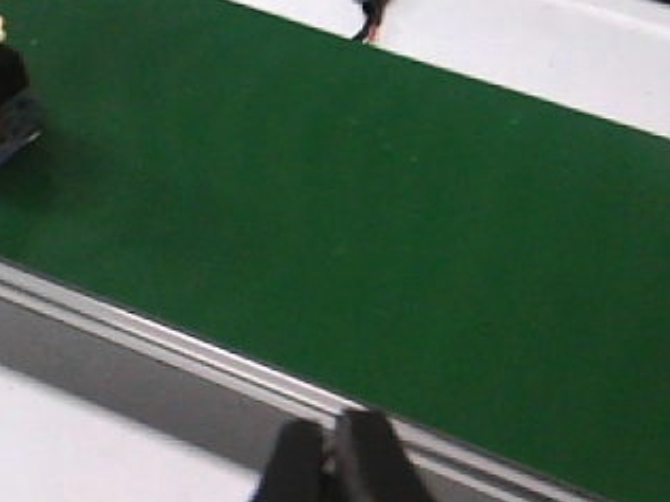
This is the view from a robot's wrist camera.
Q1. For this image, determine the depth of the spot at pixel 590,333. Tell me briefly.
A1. 32 cm.

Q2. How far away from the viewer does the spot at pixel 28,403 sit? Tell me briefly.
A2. Estimated at 37 cm.

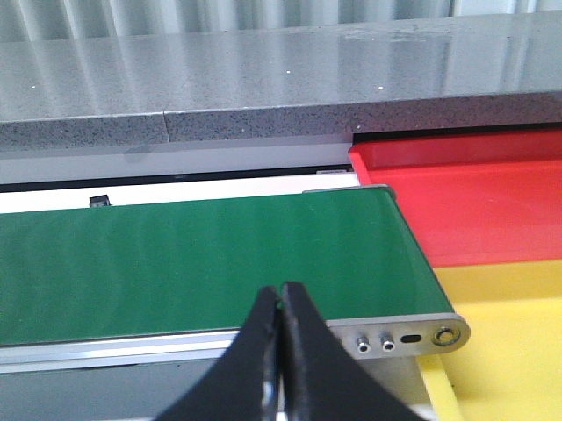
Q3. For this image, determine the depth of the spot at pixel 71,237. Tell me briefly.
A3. 33 cm.

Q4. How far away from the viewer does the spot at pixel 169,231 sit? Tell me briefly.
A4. Estimated at 33 cm.

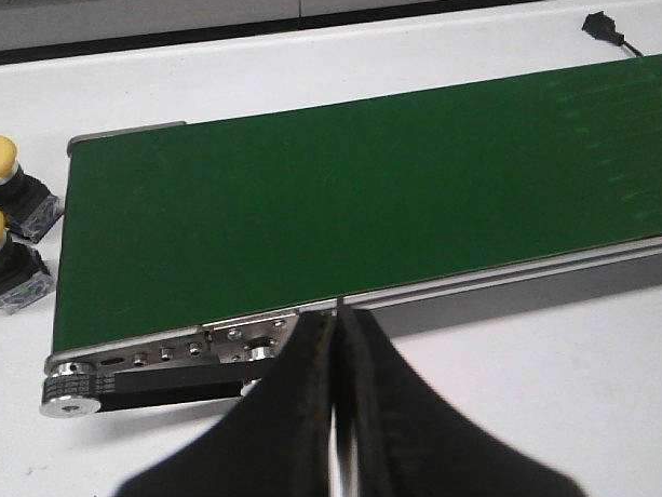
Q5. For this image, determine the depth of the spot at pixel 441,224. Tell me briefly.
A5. 32 cm.

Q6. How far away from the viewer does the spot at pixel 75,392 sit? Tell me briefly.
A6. Estimated at 26 cm.

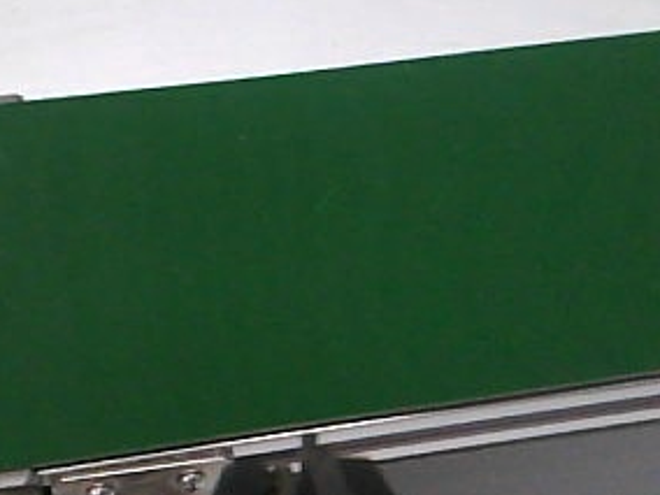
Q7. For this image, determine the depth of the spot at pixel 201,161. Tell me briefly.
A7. 38 cm.

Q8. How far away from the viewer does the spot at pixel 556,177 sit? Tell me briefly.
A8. Estimated at 38 cm.

